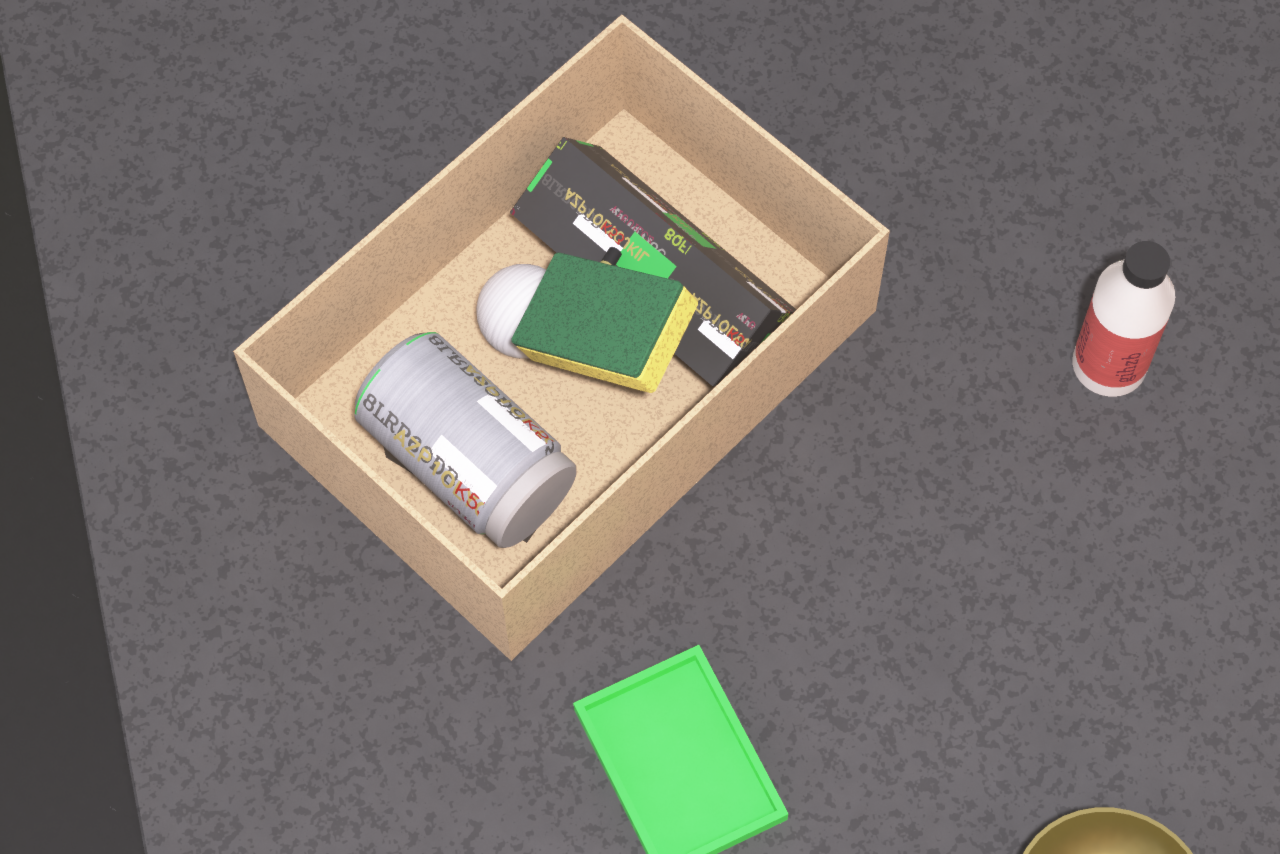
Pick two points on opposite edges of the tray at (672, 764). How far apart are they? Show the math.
True size ≈ 9.8 cm
Opposite edges: (616, 793), (743, 729)
Apparent size = sqrt((743 - 616)^2 + (793 - 729)^2) = 142 px
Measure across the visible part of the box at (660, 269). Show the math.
True size ≈ 20.8 cm
Opposite edges: (540, 169), (755, 348)
Apparent size = sqrt((755 - 540)^2 + (348 - 169)^2) = 280 px
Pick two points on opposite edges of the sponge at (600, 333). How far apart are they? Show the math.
True size ≈ 7.8 cm
Opposite edges: (589, 375), (619, 267)
Apparent size = sqrt((619 - 589)^2 + (375 - 267)^2) = 112 px
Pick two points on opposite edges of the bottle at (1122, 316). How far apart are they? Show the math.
True size ≈ 5.4 cm
Opposite edges: (1090, 305), (1163, 331)
Apparent size = sqrt((1163 - 1090)^2 + (331 - 305)^2) = 77 px
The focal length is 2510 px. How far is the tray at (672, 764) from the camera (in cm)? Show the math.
Distance = focal length * true size / apparent size = 2510 * 9.8 / 142 = 173.2 cm
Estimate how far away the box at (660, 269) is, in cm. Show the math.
Distance = focal length * true size / apparent size = 2510 * 20.8 / 280 = 186.5 cm
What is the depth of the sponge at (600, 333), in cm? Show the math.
Distance = focal length * true size / apparent size = 2510 * 7.8 / 112 = 174.8 cm
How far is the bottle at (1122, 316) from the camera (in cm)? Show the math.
Distance = focal length * true size / apparent size = 2510 * 5.4 / 77 = 176.0 cm
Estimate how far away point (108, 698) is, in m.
2.44
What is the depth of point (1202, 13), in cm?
196.6
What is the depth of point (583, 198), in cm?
180.3
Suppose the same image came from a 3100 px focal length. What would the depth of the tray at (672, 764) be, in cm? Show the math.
Distance = focal length * true size / apparent size = 3100 * 9.8 / 142 = 213.9 cm
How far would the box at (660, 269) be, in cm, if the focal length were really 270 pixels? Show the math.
Distance = focal length * true size / apparent size = 270 * 20.8 / 280 = 20.1 cm
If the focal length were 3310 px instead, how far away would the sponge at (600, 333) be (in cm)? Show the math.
Distance = focal length * true size / apparent size = 3310 * 7.8 / 112 = 230.5 cm
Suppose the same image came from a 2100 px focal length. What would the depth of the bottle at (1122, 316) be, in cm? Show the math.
Distance = focal length * true size / apparent size = 2100 * 5.4 / 77 = 147.3 cm
